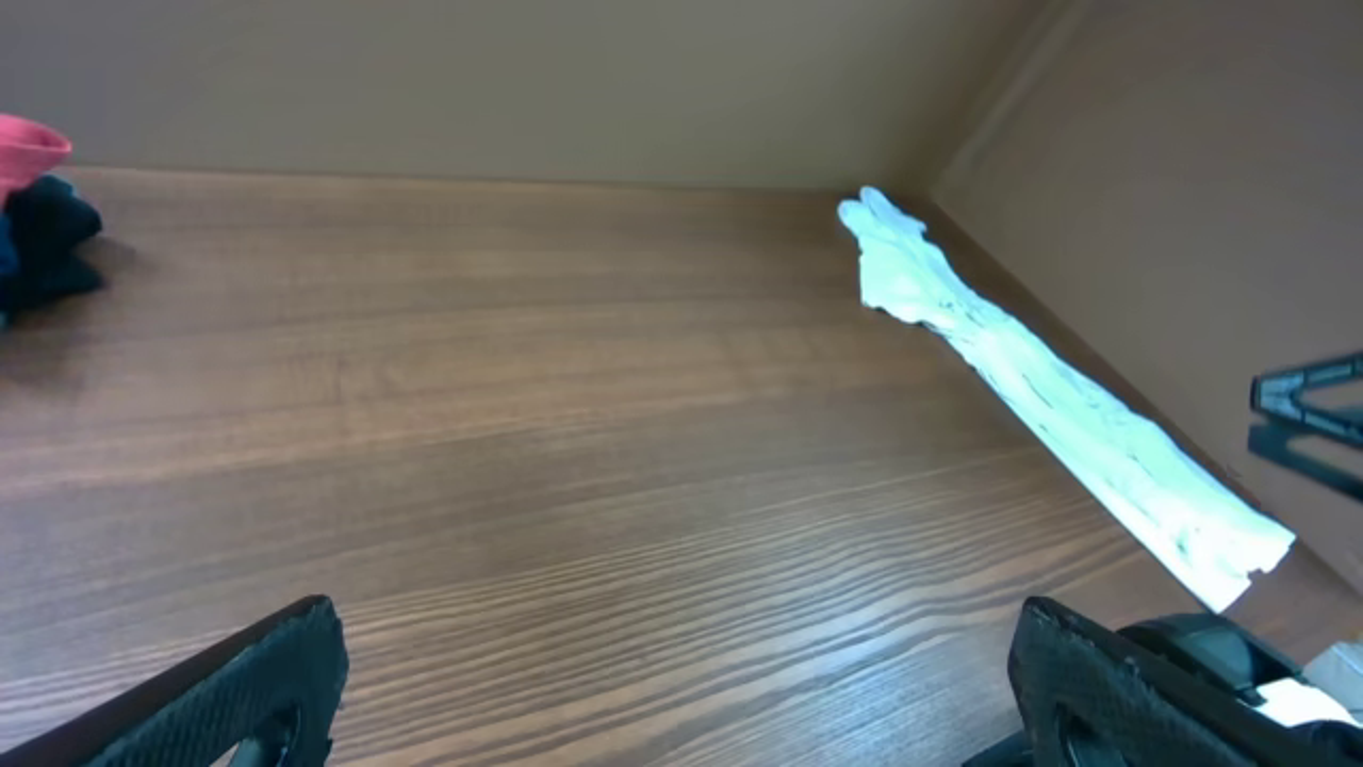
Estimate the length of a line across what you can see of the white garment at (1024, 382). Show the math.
Real span: about 58.8 cm
Endpoints: (856, 242), (1255, 574)
Span in pixels = sqrt((1255 - 856)^2 + (574 - 242)^2) = 519 px
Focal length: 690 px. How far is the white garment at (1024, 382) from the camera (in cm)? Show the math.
Distance from the camera = focal length * real span / span in pixels = 690 * 58.8 / 519 = 78.2 cm
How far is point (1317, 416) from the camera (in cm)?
26.5
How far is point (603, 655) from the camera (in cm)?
45.4
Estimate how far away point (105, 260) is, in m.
0.558
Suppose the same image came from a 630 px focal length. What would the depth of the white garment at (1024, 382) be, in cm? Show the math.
Distance from the camera = focal length * real span / span in pixels = 630 * 58.8 / 519 = 71.4 cm
